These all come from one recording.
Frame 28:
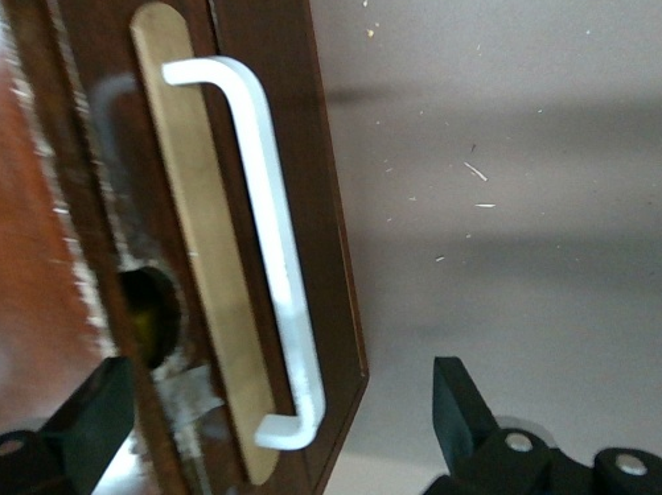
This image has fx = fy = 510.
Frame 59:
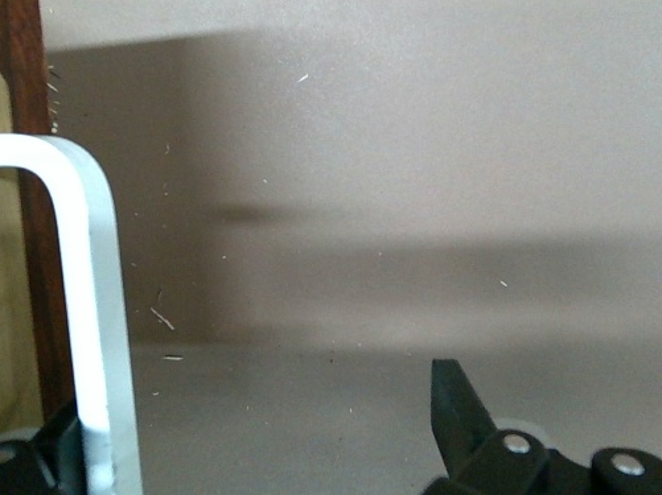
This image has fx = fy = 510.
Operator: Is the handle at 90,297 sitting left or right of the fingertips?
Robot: Looks like left.
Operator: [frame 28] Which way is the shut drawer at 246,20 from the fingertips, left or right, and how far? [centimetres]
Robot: 2.2 cm left or so.
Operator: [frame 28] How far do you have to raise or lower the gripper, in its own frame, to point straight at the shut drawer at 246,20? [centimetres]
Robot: Offset is 13.1 cm up.
